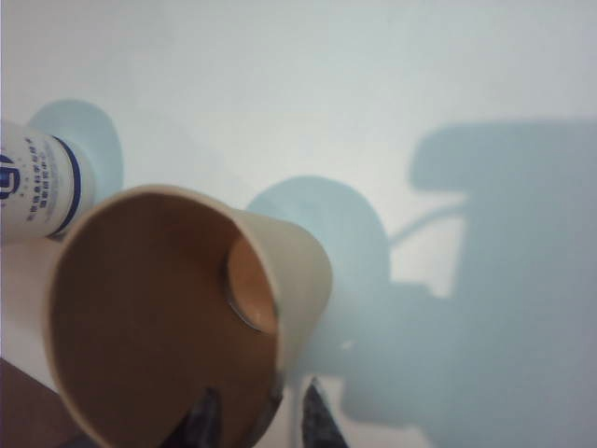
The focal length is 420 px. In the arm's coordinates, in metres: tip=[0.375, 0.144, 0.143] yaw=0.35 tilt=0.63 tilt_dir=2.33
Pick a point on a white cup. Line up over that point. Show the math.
White cup: pixel (47, 175)
Going straight down, the gripper lands at: (350, 308)
Error right in the picture ≈ -0.131 m
Error up in the picture ≈ 0.057 m
Picture right, in the arm's axes = (cos(yaw), sin(yaw)) = (cos(0.35), sin(0.35)) = (0.939, 0.343)
Picture up, in the arm's axes = (-sin(yaw), cos(yaw)) = (-0.343, 0.939)
Move = error right * picture right + error up * picture up = -0.131 * (0.939, 0.343) + 0.057 * (-0.343, 0.939) = (-0.143, 0.009) m
Target = tip + move = (0.375, 0.144) + (-0.143, 0.009) = (0.232, 0.153) m
Length of the move = sqrt((-0.143)^2 + 0.009^2) = 0.143 m
Lined up before moving (within 0.02 m)? 0.143 >= 0.02, so no
